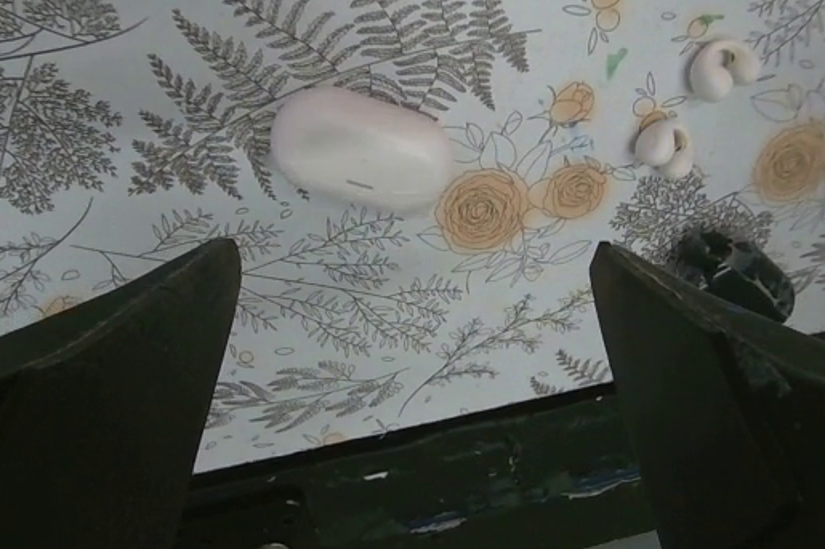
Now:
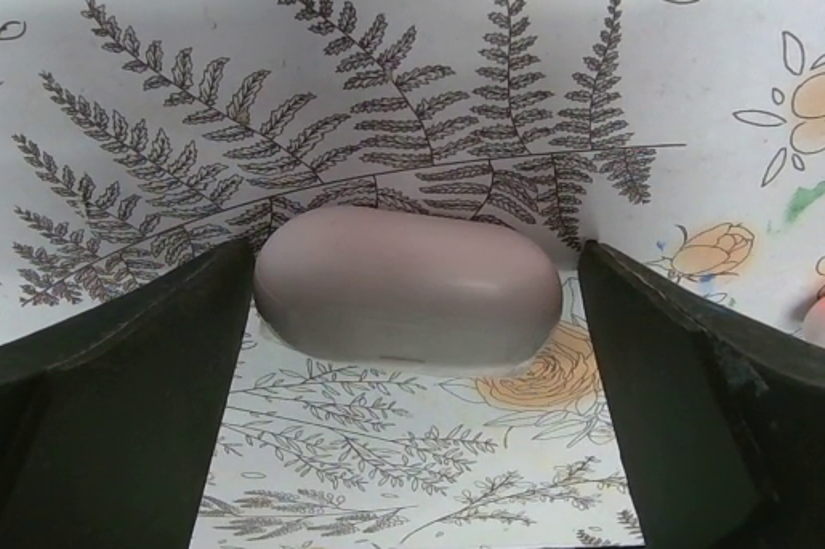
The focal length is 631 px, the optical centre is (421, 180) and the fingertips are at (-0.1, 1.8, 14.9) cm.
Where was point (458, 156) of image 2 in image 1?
[417, 47]
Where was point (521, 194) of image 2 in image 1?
[455, 71]
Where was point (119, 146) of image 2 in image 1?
[214, 57]
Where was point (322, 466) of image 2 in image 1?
[337, 332]
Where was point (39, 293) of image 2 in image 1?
[143, 183]
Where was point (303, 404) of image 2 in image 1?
[323, 267]
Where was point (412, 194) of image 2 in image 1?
[392, 76]
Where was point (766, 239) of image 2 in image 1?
[600, 92]
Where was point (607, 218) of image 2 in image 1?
[508, 84]
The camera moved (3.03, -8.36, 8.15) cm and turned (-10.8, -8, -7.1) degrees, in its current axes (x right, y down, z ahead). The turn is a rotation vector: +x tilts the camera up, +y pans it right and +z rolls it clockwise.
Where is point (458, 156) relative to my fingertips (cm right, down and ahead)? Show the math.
Match in image 1: (417, 47)
Lens distortion: small
Corrected for the turn = (417, 47) rotated by (10.8, 8, 7.1) degrees = (534, -80)
Disparity in y = -80 - 156 = -236 px
Pixels from centre = -80 - 180 = -260 px
Depth = (focal length * move down - pixels from centre * move ahead) / disparity = (631 * (-8.36) - (-260) * 8.15) / (-236) = (-5275.16 - (-2119)) / (-236) = -3156.16 / (-236) = 13.4 cm
Right of the camera = (x - centre x) * depth / focal length = (458 - 421) * 13.4 / 631 = 0.8 cm
Down from the camera = (y - centre y) * depth / focal length = (156 - 180) * 13.4 / 631 = -0.5 cm
From the fingertips = (right, down, depth) - fingertips = (0.8, -0.5, 13.4) - (-0.1, 1.8, 14.9) = (0.9, -2.3, -1.5) cm
Between the fingers? no
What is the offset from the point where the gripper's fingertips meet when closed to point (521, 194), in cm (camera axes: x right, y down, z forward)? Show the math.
Match in image 1: (455, 71)
Lens distortion: small
Corrected for the turn = (455, 71) rotated by (10.8, 8, 7.1) degrees = (571, -49)
Disparity in y = -49 - 194 = -243 px
Pixels from centre = -49 - 180 = -229 px
Depth = (focal length * move down - pixels from centre * move ahead) / disparity = (631 * (-8.36) - (-229) * 8.15) / (-243) = (-5275.16 - (-1866.35)) / (-243) = -3408.81 / (-243) = 14.0 cm
Right of the camera = (x - centre x) * depth / focal length = (521 - 421) * 14.0 / 631 = 2.2 cm
Down from the camera = (y - centre y) * depth / focal length = (194 - 180) * 14.0 / 631 = 0.3 cm
From the fingertips = (right, down, depth) - fingertips = (2.2, 0.3, 14.0) - (-0.1, 1.8, 14.9) = (2.3, -1.5, -0.9) cm
Between the fingers? maybe
